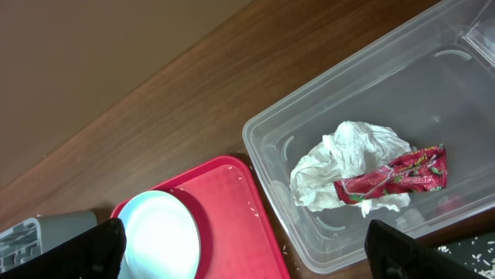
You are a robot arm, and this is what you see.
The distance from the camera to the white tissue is thirty-two centimetres.
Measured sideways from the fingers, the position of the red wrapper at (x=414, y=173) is twenty centimetres right.
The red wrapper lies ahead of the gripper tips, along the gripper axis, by eighteen centimetres.
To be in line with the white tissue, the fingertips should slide fifteen centimetres right.
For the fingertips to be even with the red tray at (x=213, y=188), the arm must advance twenty-seven centimetres.
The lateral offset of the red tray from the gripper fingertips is five centimetres left.
